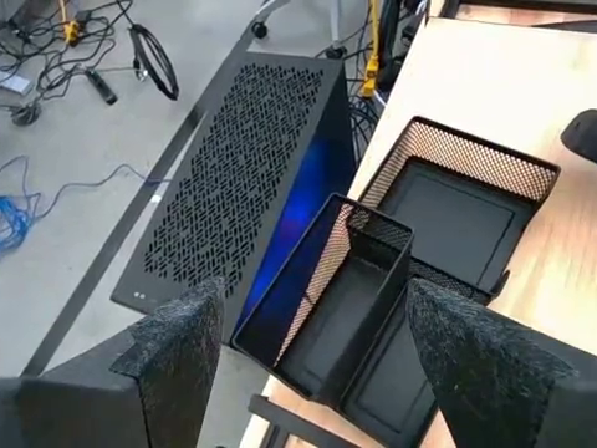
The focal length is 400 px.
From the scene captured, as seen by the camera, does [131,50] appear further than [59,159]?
Yes

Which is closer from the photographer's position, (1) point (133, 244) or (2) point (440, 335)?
(2) point (440, 335)

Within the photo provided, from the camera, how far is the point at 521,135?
341mm

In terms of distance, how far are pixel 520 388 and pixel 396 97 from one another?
355 mm

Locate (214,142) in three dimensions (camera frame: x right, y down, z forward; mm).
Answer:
(-166, -160, 789)

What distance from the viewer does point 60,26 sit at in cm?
203.5

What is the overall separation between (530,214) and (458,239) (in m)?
0.056

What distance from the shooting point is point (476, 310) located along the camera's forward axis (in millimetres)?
85

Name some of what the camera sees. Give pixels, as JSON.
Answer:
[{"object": "organizer", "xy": [404, 269]}]

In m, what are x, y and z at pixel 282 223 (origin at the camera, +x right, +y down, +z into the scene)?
(-0.028, -0.001, 0.704)

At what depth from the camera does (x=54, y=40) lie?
2009 mm

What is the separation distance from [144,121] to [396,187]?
153.5cm

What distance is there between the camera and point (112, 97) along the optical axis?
171.9cm

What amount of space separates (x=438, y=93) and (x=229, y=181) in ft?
1.477

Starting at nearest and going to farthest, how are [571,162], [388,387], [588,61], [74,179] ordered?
[388,387] → [571,162] → [588,61] → [74,179]

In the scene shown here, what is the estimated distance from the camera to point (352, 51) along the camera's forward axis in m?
1.578

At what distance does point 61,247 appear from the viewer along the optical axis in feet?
4.738

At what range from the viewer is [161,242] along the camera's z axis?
71.5cm
